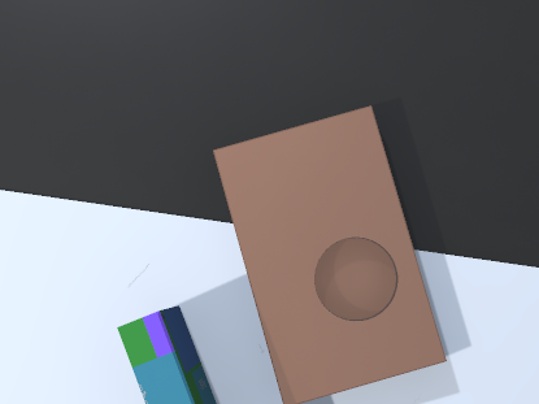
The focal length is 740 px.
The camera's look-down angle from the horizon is 84 deg.
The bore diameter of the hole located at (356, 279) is 2.9 centimeters.
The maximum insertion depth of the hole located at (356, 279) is 0.7 centimeters.
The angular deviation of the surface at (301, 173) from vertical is 90 deg.
